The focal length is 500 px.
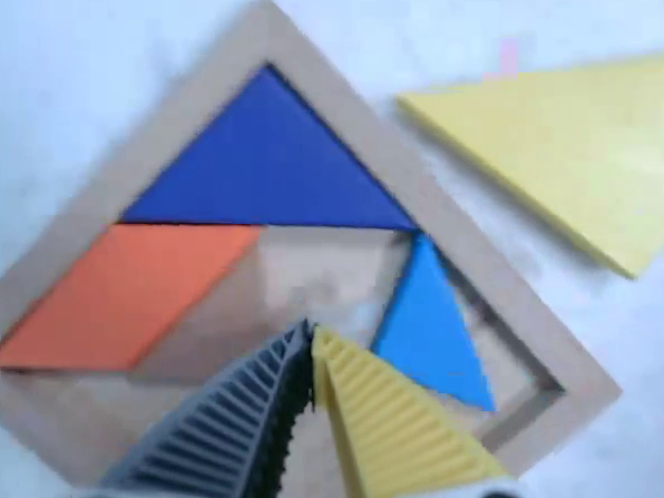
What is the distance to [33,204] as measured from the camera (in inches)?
4.95

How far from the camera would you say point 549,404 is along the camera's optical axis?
0.402 ft

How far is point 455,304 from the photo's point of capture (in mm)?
118

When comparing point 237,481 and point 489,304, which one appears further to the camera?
point 489,304

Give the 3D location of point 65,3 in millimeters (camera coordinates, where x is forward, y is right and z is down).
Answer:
(117, -61, -56)

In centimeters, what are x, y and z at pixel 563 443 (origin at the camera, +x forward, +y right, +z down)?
(13.4, 6.2, 5.2)

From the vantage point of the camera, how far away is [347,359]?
112 mm

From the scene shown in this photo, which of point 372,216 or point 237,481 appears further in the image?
point 372,216

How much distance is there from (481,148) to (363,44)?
0.120 ft

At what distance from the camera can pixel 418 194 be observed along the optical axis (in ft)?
0.371

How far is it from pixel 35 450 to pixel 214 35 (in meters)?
0.112

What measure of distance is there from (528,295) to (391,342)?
1.34 inches

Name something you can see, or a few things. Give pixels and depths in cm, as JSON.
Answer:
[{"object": "wooden tray", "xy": [351, 123], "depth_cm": 11.0}, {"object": "orange parallelogram", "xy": [128, 290], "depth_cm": 11.9}, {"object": "big dark blue triangle", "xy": [267, 156], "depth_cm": 11.1}, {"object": "small light blue triangle", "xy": [429, 329], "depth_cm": 11.8}]

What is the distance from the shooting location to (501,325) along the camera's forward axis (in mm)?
127

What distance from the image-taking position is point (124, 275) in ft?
0.389

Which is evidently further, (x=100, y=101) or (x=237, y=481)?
(x=100, y=101)

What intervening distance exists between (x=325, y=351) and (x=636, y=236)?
2.99 inches

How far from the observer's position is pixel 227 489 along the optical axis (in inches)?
3.13
